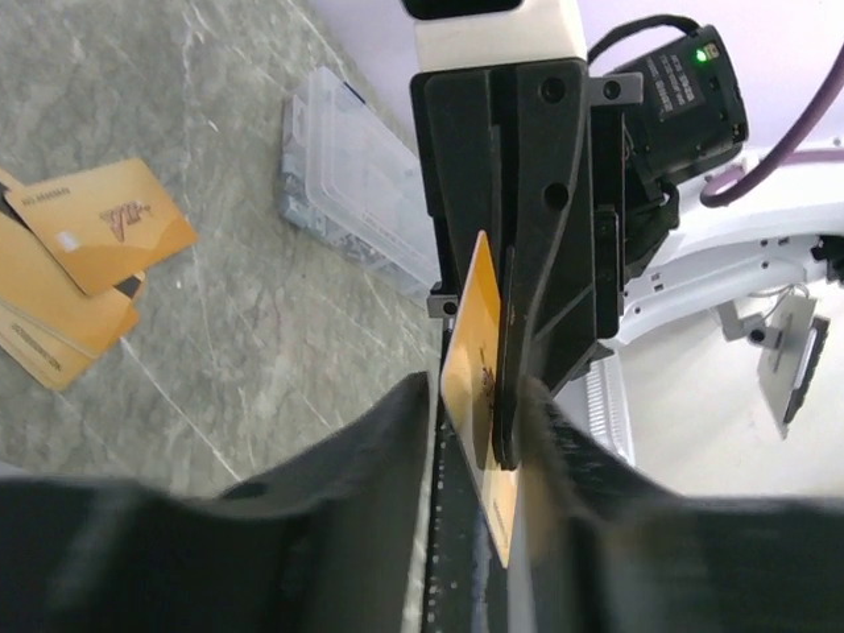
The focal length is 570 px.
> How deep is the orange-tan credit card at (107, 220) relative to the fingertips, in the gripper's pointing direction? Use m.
0.135
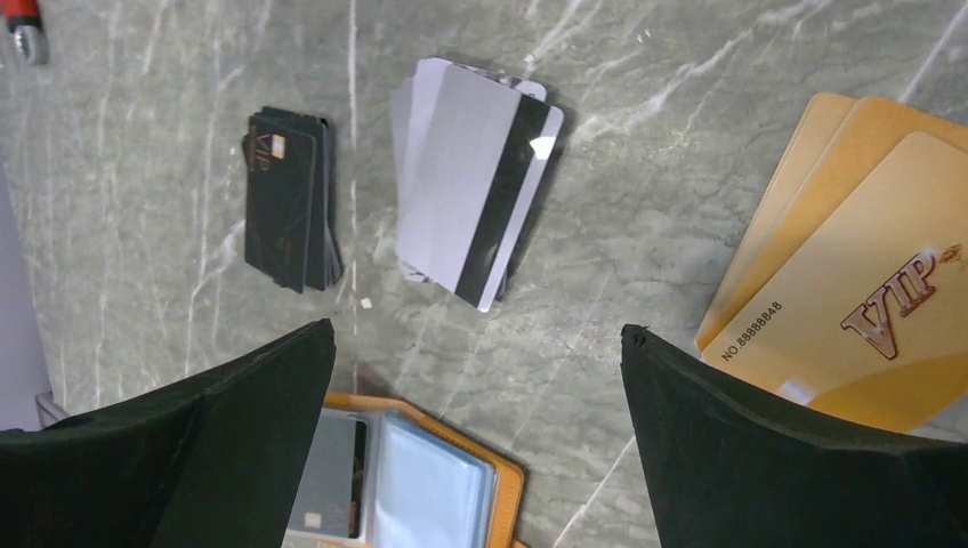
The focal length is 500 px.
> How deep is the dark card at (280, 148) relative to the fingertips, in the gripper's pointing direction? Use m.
0.130
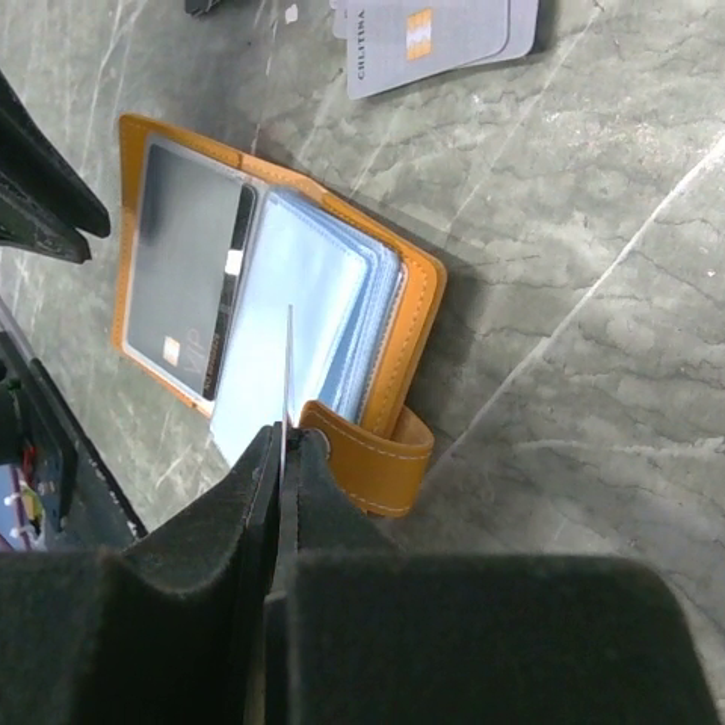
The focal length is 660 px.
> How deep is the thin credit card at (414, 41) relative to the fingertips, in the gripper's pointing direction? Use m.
0.087
